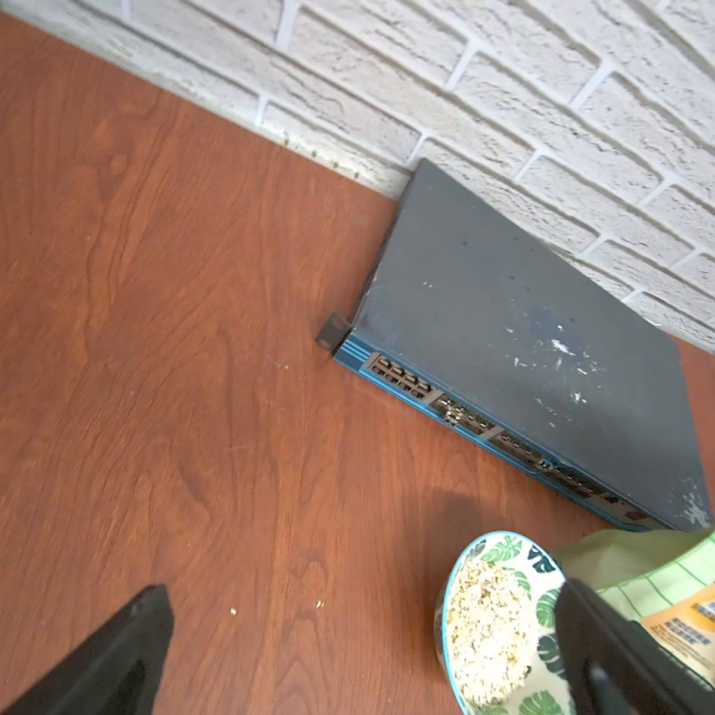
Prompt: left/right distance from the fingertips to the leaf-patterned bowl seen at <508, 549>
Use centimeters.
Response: Right by 10.6cm.

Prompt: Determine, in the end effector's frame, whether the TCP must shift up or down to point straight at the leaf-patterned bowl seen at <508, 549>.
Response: Down.

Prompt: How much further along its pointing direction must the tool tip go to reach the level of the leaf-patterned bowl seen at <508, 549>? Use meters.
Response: About 0.148m.

